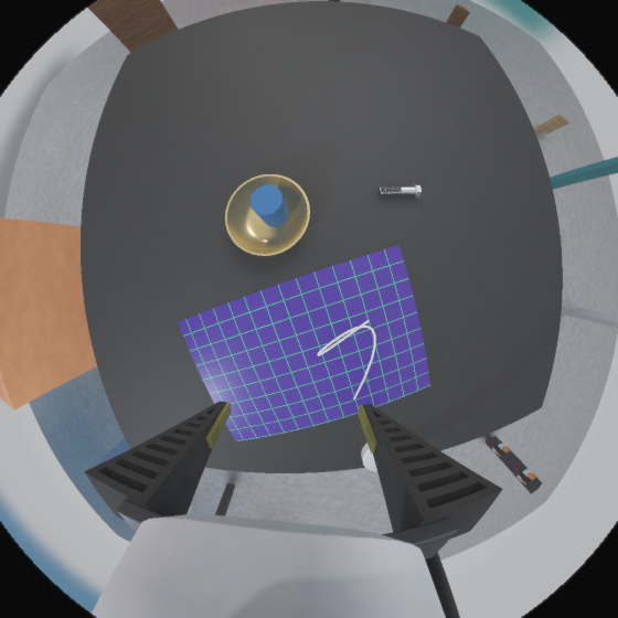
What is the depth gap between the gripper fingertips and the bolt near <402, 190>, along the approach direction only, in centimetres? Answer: Around 20.6cm forward.
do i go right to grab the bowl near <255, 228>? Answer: no
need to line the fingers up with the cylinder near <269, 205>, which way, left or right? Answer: Looks like left.
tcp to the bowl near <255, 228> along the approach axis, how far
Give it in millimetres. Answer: Approx. 220mm.
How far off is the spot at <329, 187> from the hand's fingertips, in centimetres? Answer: approx 30.4cm
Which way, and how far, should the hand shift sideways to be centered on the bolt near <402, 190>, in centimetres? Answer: 14.7cm right, roughly.
